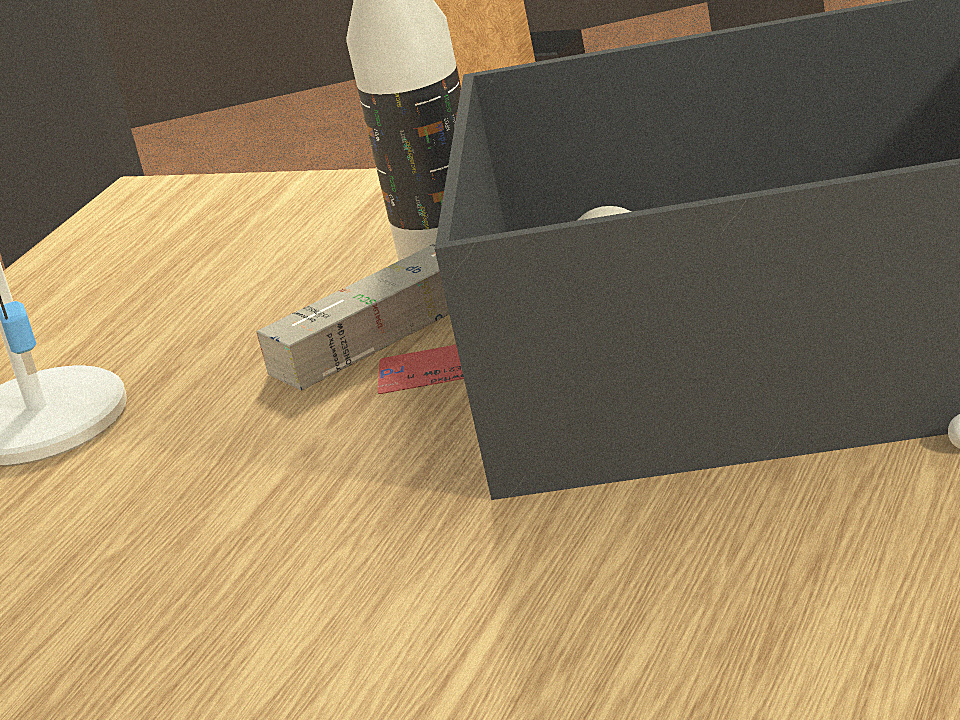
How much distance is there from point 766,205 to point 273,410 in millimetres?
420

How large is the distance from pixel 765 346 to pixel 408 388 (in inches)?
11.90

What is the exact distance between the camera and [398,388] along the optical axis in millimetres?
1390

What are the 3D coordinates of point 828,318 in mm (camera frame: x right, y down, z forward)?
(201, -24, 1167)

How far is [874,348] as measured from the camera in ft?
3.854

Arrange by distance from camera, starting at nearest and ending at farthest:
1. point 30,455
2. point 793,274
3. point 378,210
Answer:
point 793,274, point 30,455, point 378,210

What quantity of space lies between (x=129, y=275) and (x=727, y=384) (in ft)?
2.147

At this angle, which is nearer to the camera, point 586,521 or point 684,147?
point 586,521

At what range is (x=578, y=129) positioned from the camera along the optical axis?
1.432 metres

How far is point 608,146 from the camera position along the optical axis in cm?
143.7

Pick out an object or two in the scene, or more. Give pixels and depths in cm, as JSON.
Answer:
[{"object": "card", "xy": [419, 369], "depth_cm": 141.0}]

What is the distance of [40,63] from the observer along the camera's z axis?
3590mm

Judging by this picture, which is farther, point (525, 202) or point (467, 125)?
point (525, 202)

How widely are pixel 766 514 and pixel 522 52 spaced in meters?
2.060

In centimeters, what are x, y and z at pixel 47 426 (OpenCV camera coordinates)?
(-30.2, 4.6, 141.5)

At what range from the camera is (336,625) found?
114.5 centimetres

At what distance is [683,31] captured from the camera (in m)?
4.722

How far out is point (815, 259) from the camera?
115.1 centimetres
